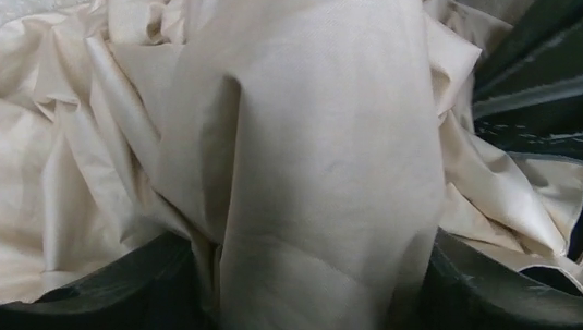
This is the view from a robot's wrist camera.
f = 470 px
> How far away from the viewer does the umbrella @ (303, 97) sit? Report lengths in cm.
Its depth is about 8.9 centimetres.
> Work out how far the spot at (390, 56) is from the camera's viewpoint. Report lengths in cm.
9.1 centimetres.
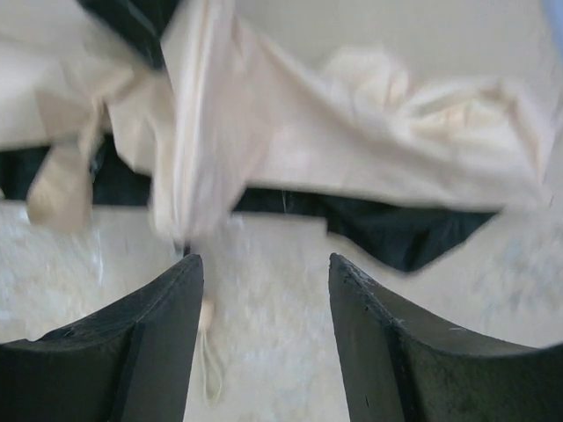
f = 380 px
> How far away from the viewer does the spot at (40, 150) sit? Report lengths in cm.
Its depth is about 30.1 centimetres.
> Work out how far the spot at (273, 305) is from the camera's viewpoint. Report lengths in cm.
35.6 centimetres.
